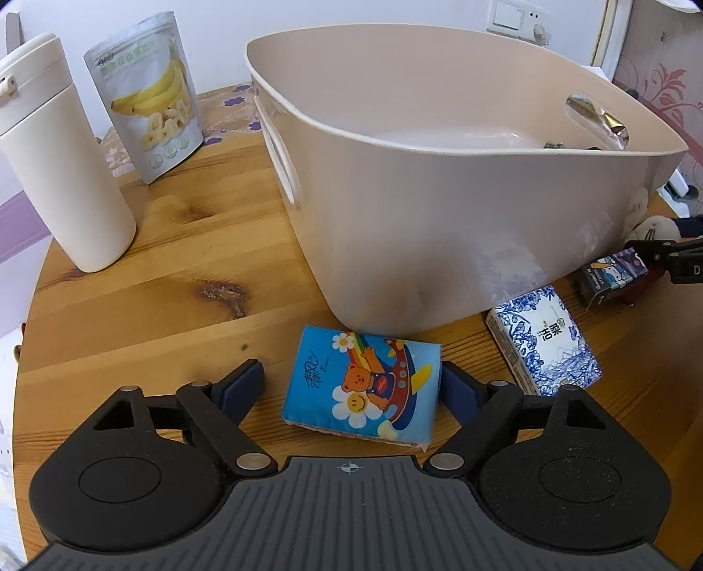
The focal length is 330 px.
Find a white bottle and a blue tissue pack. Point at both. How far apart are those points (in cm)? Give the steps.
White bottle: at (74, 221), depth ≈ 15.6 cm
Blue tissue pack: at (374, 387), depth ≈ 13.0 cm
Offset across the image ≈ 20.9 cm
Depth offset = 15.6 − 13.0 = 2.6 cm
Straight-line distance = √(offset across the image² + depth offset²) = √(20.9² + 2.6²) = 21.1 cm
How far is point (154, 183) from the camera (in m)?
0.255
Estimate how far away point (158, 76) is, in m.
0.210
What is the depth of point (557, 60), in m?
0.211
